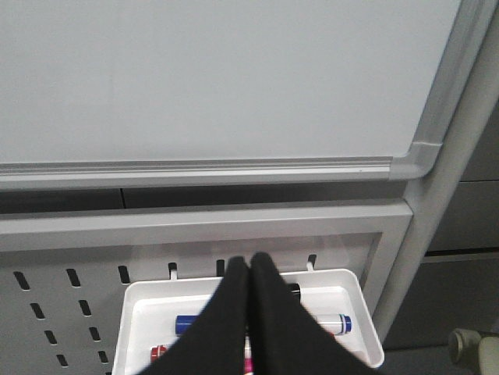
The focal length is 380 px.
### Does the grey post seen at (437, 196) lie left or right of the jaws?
right

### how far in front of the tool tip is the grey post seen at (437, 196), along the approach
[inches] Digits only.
7

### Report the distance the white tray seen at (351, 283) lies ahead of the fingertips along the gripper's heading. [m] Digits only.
0.22

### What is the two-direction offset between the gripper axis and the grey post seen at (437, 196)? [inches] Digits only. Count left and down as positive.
-6, 2

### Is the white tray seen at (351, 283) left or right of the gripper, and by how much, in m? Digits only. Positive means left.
-0.10

